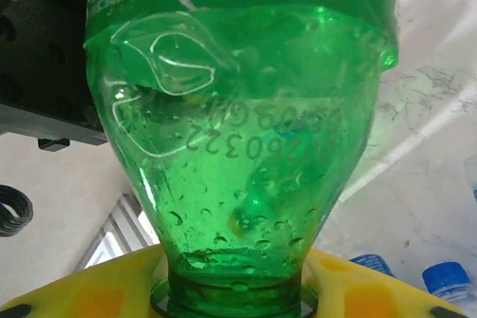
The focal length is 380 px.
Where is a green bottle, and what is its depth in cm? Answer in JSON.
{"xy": [240, 46], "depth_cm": 5.8}
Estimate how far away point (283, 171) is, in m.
0.063
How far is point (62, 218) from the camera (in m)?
0.612
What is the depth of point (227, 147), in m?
0.061
